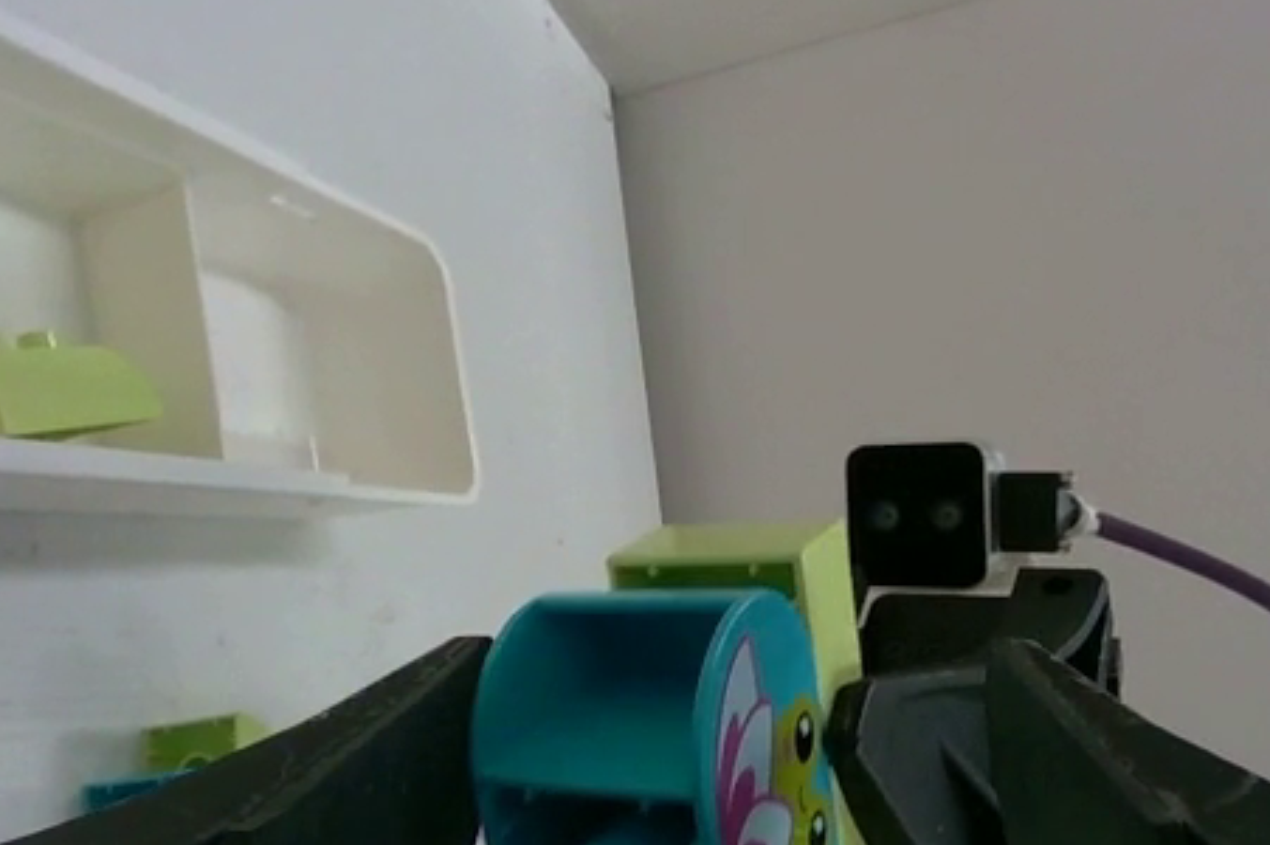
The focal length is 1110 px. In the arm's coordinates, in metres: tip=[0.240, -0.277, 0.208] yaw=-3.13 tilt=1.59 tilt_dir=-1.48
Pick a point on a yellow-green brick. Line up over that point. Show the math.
Yellow-green brick: pixel (789, 559)
Spot straight below the gripper: (756, 659)
Offset right in the image: about -0.005 m, ignoring height (the point only appears right of the landing spot because of the viewpoint)
Offset up in the image: about 0.013 m
Image right, in the arm's axes = (cos(yaw), sin(yaw)) = (cos(-3.13), sin(-3.13)) = (-1.000, -0.012)
Image up, in the arm's axes = (-sin(yaw), cos(yaw)) = (0.012, -1.000)
Move = offset right * image right + offset up * image up = -0.005 * (-1.000, -0.012) + 0.013 * (0.012, -1.000) = (0.005, -0.013) m
New position = tip + move = (0.240, -0.277) + (0.005, -0.013) = (0.245, -0.290) m
Distance to move = sqrt(0.005^2 + (-0.013)^2) = 0.014 m
Lined up before moving (within 0.02 m)? 0.014 < 0.02, so yes
